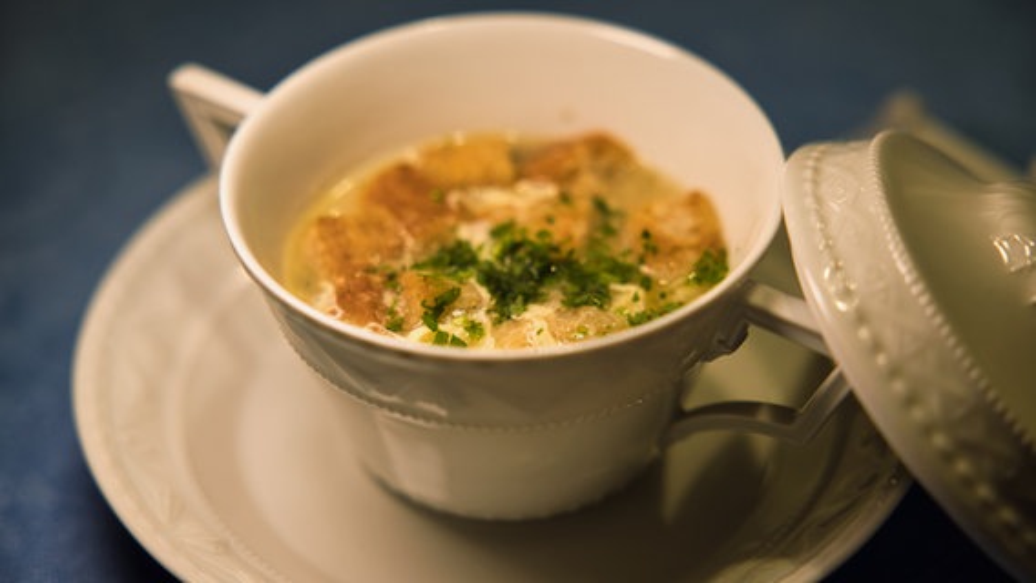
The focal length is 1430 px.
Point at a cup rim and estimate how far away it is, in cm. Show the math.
Location: (449, 350)
Opposite edges: (219, 192), (777, 197)
Size in the image = sqrt((777 - 219)^2 + (197 - 192)^2) = 558 px
True size: about 9.7 cm
Distance = focal length * true size / size in the image = 1430 * 9.7 / 558 = 24.9 cm
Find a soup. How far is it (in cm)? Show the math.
Location: (504, 241)
Opposite edges: (289, 252), (719, 234)
Size in the image = sqrt((719 - 289)^2 + (252 - 234)^2) = 430 px
True size: about 8.7 cm
Distance = focal length * true size / size in the image = 1430 * 8.7 / 430 = 28.9 cm
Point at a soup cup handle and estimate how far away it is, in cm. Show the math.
Location: (772, 414)
Opposite edges: (739, 430), (812, 314)
Size in the image = sqrt((812 - 739)^2 + (430 - 314)^2) = 137 px
True size: about 2.4 cm
Distance = focal length * true size / size in the image = 1430 * 2.4 / 137 = 25.1 cm
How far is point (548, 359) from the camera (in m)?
0.23
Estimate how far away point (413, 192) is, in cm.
30.6
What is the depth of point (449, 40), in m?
0.32
